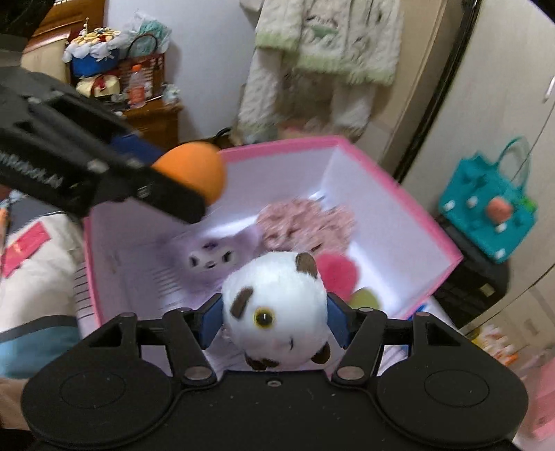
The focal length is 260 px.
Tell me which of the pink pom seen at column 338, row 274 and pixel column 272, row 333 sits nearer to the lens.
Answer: pixel column 272, row 333
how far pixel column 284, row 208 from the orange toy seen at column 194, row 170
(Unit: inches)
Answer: approximately 7 inches
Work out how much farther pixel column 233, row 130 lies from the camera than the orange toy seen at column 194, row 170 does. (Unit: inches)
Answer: approximately 48 inches
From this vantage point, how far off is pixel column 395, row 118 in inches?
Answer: approximately 36 inches
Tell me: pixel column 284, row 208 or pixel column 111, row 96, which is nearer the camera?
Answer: pixel column 284, row 208
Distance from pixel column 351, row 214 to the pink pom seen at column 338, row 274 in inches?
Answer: approximately 4 inches
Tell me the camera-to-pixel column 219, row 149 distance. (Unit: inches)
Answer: approximately 58 inches
